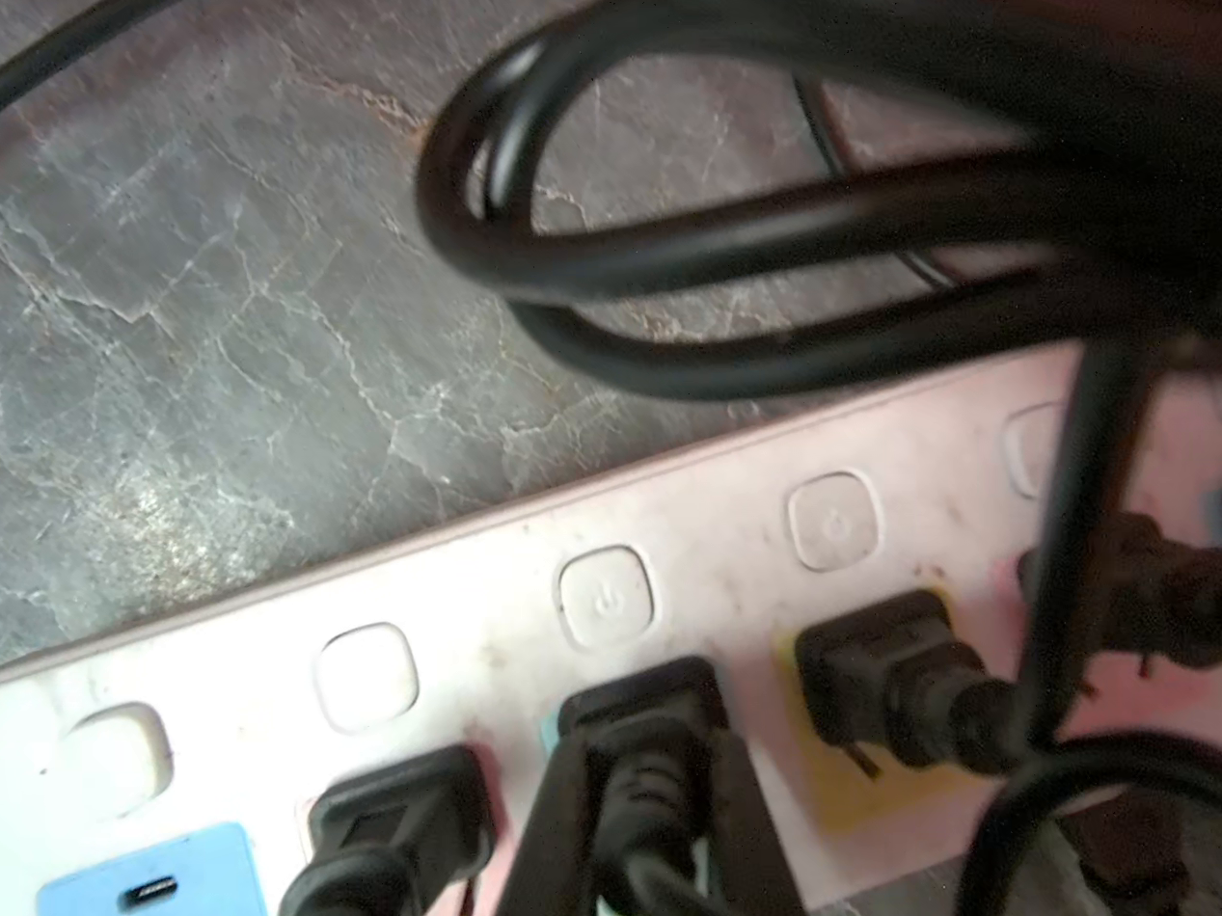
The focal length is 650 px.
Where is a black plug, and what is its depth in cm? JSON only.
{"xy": [903, 691], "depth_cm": 9.3}
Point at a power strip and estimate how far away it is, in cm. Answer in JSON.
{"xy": [189, 723], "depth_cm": 10.8}
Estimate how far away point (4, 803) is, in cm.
10.5
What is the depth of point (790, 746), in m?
0.114
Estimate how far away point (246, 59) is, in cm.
14.4
